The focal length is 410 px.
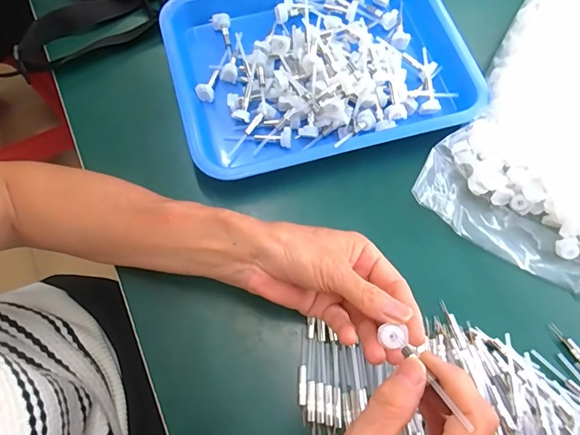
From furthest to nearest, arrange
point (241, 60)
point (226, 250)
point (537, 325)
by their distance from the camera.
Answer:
1. point (241, 60)
2. point (537, 325)
3. point (226, 250)

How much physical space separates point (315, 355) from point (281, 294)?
0.228ft

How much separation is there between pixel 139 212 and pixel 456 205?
0.268m

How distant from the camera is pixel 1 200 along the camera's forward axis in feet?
0.968

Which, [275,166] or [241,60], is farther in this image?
[241,60]

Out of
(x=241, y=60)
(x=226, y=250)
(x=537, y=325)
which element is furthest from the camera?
(x=241, y=60)

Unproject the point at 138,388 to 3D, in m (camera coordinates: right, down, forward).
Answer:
(-0.165, 0.186, 0.431)

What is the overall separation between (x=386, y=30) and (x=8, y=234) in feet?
1.353

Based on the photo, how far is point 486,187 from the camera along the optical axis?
0.368 metres

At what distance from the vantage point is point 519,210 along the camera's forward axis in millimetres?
374

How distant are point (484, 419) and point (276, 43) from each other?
0.357m

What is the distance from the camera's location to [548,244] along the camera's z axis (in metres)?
0.366

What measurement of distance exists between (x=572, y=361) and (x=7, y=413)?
0.414 metres

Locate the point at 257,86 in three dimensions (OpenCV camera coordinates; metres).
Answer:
(-0.032, -0.128, 0.401)

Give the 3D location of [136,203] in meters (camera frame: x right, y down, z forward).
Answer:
(-0.116, -0.011, 0.305)

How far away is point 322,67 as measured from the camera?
0.398m

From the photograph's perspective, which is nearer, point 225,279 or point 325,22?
point 225,279

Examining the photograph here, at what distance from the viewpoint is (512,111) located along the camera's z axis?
1.269 ft

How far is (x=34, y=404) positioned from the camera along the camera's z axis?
26.8cm

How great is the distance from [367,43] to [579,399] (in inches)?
14.06

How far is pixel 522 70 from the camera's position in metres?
0.396

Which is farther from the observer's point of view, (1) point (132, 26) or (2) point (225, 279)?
(1) point (132, 26)

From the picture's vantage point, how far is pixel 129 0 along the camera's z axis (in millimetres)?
446
